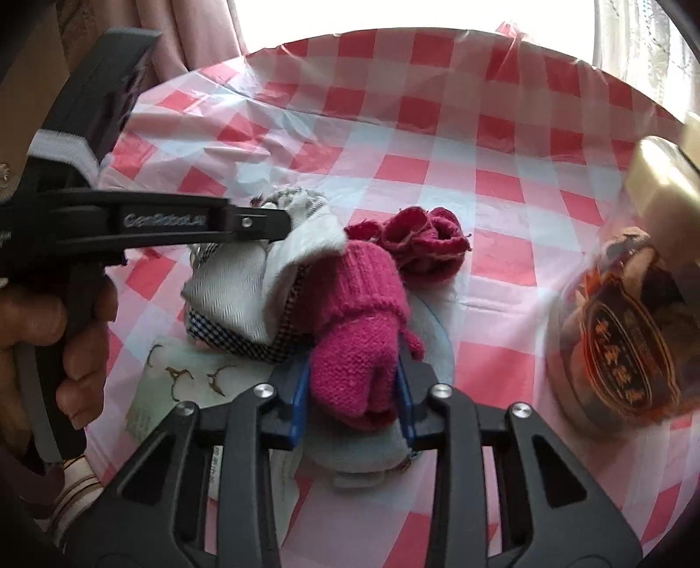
Q: Give me the depth of the point at (176, 110).
A: 9 in
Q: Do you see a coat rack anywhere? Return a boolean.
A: false
Q: The magenta knitted mitten seen at (355, 332) — depth?
A: 4 in
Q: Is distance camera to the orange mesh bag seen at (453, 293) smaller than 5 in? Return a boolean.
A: no orange mesh bag visible
